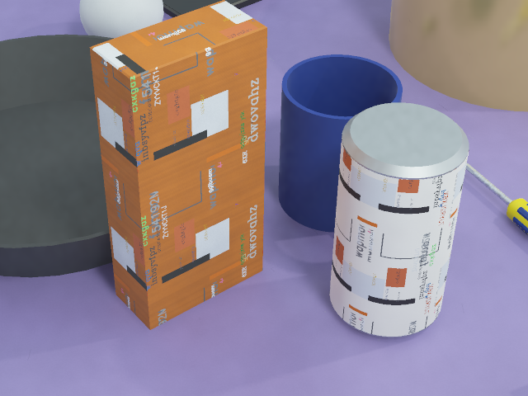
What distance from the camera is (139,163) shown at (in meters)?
0.502

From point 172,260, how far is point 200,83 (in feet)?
0.356

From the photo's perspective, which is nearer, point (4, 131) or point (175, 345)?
point (175, 345)

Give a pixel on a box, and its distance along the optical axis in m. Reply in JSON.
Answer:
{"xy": [183, 157], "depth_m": 0.520}

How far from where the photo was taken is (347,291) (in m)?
0.563

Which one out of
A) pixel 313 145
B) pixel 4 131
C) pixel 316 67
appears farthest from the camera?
pixel 4 131

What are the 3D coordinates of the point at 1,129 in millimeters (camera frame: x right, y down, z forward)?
(-189, -49, 723)

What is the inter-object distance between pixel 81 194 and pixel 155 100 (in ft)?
0.647

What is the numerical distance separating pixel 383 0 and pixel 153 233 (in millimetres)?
441

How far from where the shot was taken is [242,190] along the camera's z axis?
1.853 feet

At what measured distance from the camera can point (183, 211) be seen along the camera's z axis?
542mm

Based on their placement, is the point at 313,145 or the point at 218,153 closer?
the point at 218,153

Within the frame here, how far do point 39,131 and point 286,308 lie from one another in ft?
0.806

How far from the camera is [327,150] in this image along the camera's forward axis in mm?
607

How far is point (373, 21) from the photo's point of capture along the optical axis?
0.864 m

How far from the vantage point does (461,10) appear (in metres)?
0.725

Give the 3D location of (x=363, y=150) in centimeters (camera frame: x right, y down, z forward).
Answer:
(5.0, -2.4, 50.9)

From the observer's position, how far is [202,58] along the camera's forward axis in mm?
493
